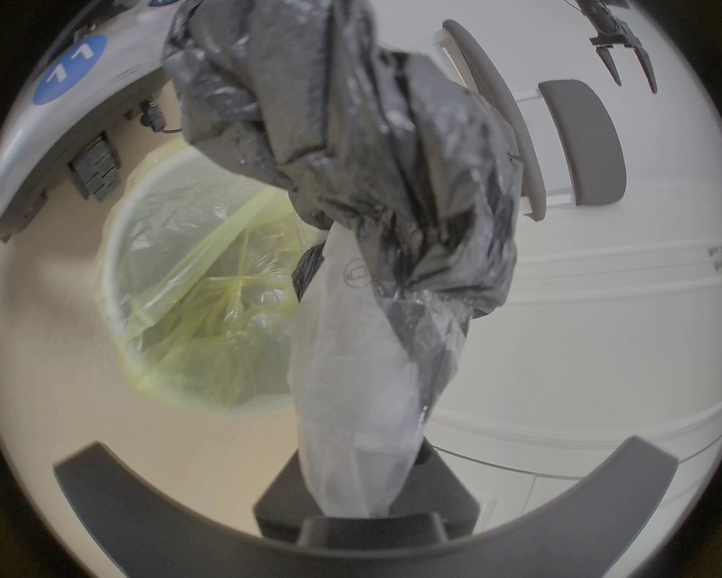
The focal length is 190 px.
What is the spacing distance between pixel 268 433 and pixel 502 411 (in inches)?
18.09

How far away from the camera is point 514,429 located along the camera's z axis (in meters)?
0.23

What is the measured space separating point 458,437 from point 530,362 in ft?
0.64

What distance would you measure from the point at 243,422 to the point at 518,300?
633 millimetres

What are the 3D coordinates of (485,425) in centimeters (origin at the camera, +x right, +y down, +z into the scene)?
(22.2, 24.2, 26.7)

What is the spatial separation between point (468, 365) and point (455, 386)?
50mm

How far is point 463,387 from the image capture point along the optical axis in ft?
1.12

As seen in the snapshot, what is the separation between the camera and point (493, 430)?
25.3cm

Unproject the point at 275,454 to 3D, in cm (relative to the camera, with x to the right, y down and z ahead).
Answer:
(-18.8, 36.3, 32.9)

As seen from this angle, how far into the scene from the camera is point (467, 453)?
25.2cm

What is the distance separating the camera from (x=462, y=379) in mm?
351

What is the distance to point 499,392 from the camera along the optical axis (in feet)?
0.95

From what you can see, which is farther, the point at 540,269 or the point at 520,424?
the point at 540,269

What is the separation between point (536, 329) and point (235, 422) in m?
0.62

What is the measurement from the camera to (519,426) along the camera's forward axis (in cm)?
22.9

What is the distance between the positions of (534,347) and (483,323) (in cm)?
12.5

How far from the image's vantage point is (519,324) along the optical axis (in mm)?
338

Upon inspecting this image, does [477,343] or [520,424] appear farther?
[477,343]

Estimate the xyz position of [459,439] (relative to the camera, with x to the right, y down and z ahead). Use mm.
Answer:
(179, 272, 278)

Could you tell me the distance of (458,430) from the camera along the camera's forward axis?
291 mm
